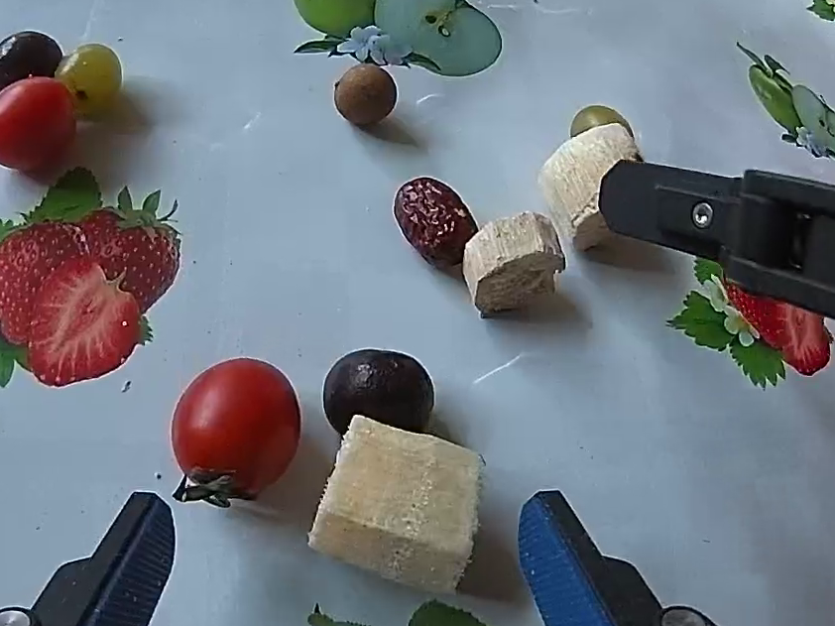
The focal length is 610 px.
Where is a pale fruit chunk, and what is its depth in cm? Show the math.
Position in the image: (400, 507)
Edges: (329, 478), (475, 530)
Size in pixels = sqrt((475 - 329)^2 + (530 - 478)^2) = 155 px
Actual size ≈ 3.2 cm
Depth = focal length * actual size / size in pixels = 610 * 3.2 / 155 = 12.6 cm
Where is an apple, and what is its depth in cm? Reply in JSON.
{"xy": [421, 10], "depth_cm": 23.3}
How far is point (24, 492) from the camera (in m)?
0.140
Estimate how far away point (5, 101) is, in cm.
16.0
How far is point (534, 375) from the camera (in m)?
0.173
